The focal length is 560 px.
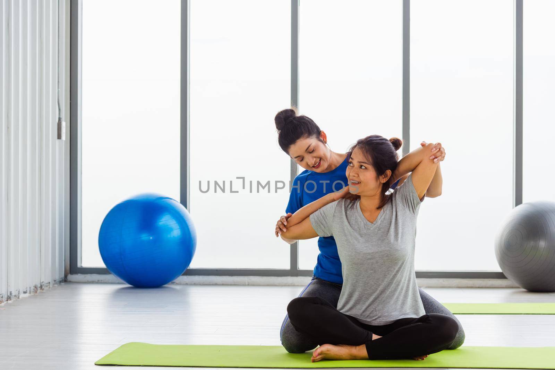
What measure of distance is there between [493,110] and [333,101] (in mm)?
1248

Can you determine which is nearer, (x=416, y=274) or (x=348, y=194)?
(x=348, y=194)

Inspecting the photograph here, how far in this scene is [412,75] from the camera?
4.40 m

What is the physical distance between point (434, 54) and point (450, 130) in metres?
0.61

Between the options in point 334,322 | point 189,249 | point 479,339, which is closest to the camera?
point 334,322

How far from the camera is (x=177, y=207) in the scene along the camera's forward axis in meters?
4.06

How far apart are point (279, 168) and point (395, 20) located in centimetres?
150

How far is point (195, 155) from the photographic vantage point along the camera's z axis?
4512 millimetres

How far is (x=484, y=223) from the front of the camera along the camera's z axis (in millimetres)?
4363

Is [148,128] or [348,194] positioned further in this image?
[148,128]

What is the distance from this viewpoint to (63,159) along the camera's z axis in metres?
4.45

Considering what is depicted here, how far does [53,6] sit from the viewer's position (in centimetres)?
425

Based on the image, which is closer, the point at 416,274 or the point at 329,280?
the point at 329,280

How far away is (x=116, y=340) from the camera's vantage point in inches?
100

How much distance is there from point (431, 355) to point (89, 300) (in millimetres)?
2325

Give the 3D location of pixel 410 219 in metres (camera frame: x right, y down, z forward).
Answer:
(0.49, 0.13, 2.07)

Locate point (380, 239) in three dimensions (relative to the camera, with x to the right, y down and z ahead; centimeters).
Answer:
(37, 20, 202)

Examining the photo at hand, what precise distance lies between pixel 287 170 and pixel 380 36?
4.26 ft

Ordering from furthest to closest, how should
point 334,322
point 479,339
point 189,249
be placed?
point 189,249 > point 479,339 > point 334,322

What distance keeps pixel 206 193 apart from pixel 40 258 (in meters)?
1.32

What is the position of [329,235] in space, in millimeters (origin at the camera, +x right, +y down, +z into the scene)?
(203, 195, 2168)

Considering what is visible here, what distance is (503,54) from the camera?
4363 millimetres

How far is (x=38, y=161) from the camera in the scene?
4008 millimetres
